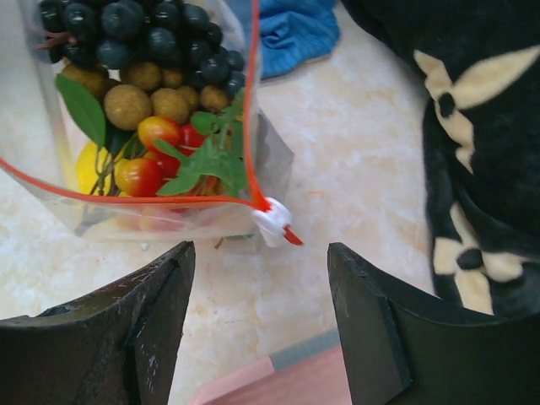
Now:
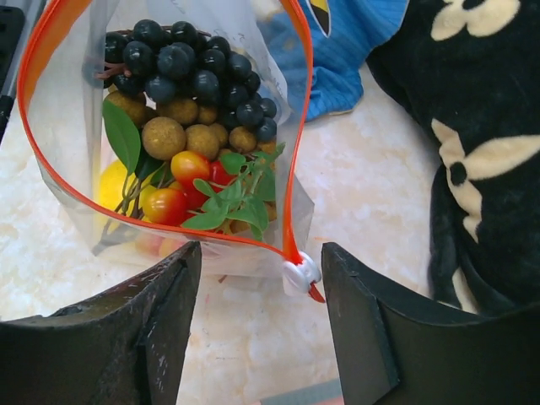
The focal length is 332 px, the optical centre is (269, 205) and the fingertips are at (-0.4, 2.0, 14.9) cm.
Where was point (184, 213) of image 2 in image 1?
[159, 182]
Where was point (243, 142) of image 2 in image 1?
[214, 101]
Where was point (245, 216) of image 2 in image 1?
[217, 173]
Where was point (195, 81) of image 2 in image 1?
[149, 40]
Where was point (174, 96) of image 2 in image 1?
[129, 60]
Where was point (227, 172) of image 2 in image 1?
[199, 133]
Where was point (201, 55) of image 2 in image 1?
[152, 11]
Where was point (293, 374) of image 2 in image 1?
[302, 326]
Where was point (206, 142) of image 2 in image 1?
[173, 105]
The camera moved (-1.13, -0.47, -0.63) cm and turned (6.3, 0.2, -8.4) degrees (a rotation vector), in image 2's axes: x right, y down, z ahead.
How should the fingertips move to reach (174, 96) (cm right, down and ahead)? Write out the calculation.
Match in image 1: (129, 60)
Lens distortion: small
Corrected for the turn = (129, 60) rotated by (-6.3, -0.2, 8.4) degrees = (153, 84)
Shift in x = 153 − 174 = -21 px
Pixels from centre = 153 − 269 = -116 px
Depth = (focal length × move right − pixels from centre × move ahead) / shift = (332 × (-1.13) − (-116) × (-0.63)) / (-21) = (-375.16 − 73.08) / (-21) = -448.24 / (-21) = 21.3 cm
Right of the camera = (x − centre x) × depth / focal length = (174 − 269) × 21.3 / 332 = -6.1 cm
Down from the camera = (y − centre y) × depth / focal length = (96 − 205) × 21.3 / 332 = -7.0 cm
From the fingertips = (right, down, depth) − fingertips = (-6.1, -7.0, 21.3) − (-0.4, 2.0, 14.9) = (-5.7, -9.0, 6.4) cm
Between the fingers? no
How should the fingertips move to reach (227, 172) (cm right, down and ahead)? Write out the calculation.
Match in image 1: (199, 133)
Lens distortion: small
Corrected for the turn = (199, 133) rotated by (-6.3, -0.2, 8.4) degrees = (208, 161)
Shift in x = 208 − 227 = -19 px
Pixels from centre = 208 − 269 = -61 px
Depth = (focal length × move right − pixels from centre × move ahead) / shift = (332 × (-1.13) − (-61) × (-0.63)) / (-19) = (-375.16 − 38.43) / (-19) = -413.59 / (-19) = 21.8 cm
Right of the camera = (x − centre x) × depth / focal length = (227 − 269) × 21.8 / 332 = -2.8 cm
Down from the camera = (y − centre y) × depth / focal length = (172 − 205) × 21.8 / 332 = -2.2 cm
From the fingertips = (right, down, depth) − fingertips = (-2.8, -2.2, 21.8) − (-0.4, 2.0, 14.9) = (-2.4, -4.2, 6.9) cm
Between the fingers? no
